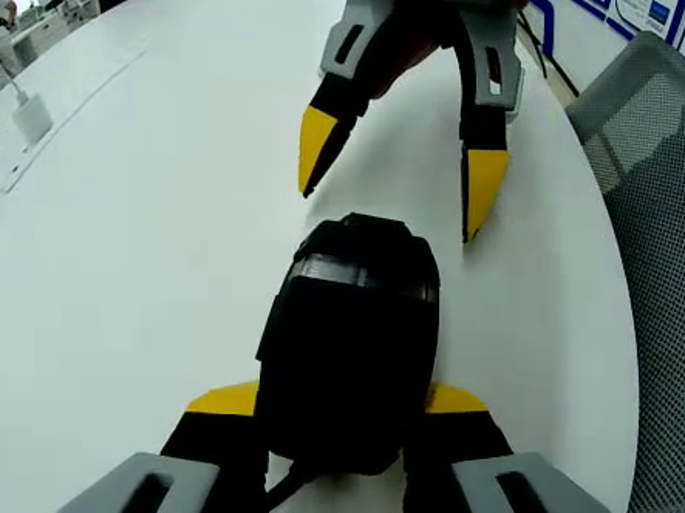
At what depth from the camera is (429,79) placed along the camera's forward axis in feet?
0.950

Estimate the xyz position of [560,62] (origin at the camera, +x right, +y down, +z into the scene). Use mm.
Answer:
(1803, -1562, 1899)

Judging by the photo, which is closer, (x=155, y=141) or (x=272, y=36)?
(x=155, y=141)

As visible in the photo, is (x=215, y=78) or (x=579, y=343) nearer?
(x=579, y=343)

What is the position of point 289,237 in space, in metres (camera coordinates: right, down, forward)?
(-0.030, -0.011, 0.188)

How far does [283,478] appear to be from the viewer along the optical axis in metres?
0.117

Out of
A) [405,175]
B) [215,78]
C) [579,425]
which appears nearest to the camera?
[579,425]

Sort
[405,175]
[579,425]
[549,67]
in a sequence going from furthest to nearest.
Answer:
[549,67] > [405,175] > [579,425]

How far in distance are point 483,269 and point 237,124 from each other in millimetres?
216

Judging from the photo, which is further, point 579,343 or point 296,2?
point 296,2

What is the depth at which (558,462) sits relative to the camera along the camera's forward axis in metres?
0.118

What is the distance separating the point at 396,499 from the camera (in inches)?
4.57

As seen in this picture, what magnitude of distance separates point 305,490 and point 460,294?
127 mm

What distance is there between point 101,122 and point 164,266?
22.8 cm

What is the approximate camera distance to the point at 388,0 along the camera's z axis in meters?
0.134

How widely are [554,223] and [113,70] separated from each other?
56.3cm

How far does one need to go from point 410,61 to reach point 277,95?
0.461 feet

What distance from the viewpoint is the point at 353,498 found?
117 millimetres

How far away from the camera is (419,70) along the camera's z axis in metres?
0.300

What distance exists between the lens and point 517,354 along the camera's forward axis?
0.152 metres

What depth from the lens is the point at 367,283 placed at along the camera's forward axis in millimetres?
77

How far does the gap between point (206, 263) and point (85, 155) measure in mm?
202

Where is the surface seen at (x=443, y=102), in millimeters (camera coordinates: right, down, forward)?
(92, -140, 267)
